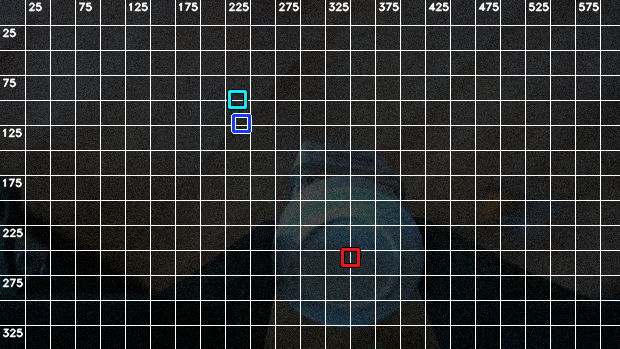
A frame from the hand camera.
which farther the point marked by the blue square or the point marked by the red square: point marked by the blue square
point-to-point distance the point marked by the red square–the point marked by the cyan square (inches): 6.6
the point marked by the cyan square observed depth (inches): 8.7
